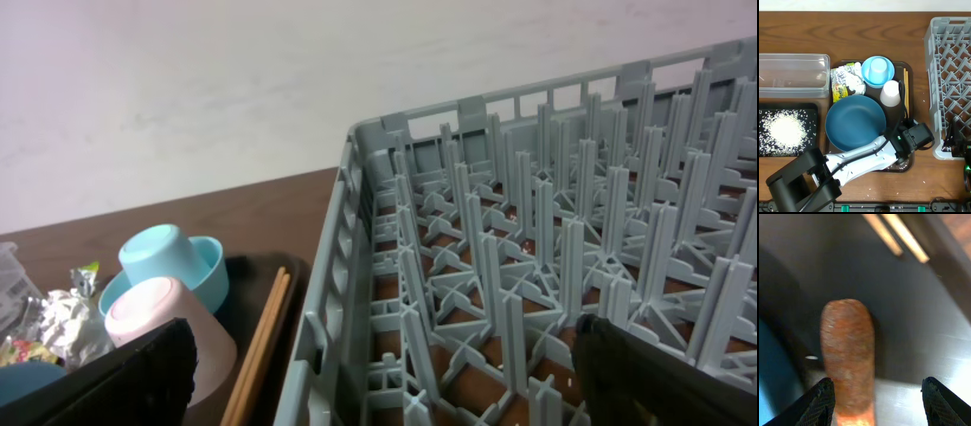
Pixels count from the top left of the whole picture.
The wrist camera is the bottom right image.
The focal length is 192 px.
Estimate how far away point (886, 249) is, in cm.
10.6
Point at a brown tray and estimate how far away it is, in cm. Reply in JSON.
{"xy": [939, 332], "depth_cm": 10.9}
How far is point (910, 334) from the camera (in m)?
0.11
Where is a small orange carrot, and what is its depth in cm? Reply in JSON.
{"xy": [847, 349], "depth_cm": 9.2}
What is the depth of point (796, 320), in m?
0.12
